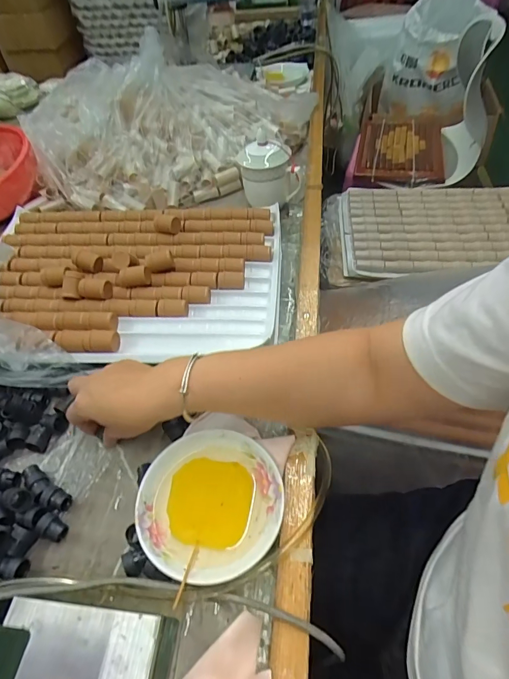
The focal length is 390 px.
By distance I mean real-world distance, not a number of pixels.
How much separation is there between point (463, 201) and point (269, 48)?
0.689m

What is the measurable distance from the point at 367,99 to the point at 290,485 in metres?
1.928

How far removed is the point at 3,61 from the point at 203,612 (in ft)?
4.831

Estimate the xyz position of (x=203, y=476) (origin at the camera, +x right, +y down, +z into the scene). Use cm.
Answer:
(-4.9, 13.1, 37.8)

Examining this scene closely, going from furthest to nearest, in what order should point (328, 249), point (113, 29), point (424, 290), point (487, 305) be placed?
1. point (113, 29)
2. point (328, 249)
3. point (424, 290)
4. point (487, 305)

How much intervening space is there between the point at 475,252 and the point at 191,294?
2.148ft

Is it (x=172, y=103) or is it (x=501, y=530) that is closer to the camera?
(x=501, y=530)

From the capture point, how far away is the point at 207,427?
41.1cm

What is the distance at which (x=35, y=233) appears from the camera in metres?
0.612

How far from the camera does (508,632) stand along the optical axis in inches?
9.19

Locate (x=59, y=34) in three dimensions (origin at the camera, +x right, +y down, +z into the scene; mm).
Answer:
(-546, -855, 1102)

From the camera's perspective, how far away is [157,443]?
0.431 m

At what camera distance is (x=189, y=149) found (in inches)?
27.43

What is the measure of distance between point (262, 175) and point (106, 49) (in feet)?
2.971

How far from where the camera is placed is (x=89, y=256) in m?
0.538

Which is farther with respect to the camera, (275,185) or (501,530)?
(275,185)

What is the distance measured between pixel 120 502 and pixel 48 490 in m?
0.071

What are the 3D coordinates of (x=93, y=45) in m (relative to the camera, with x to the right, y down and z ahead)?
(-0.470, -0.862, 1.151)

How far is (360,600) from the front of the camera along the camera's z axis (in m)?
0.390

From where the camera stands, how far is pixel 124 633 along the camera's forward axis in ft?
0.936

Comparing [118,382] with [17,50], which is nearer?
[118,382]

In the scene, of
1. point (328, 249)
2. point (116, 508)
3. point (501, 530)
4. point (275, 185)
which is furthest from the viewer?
point (328, 249)

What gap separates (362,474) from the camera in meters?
0.721
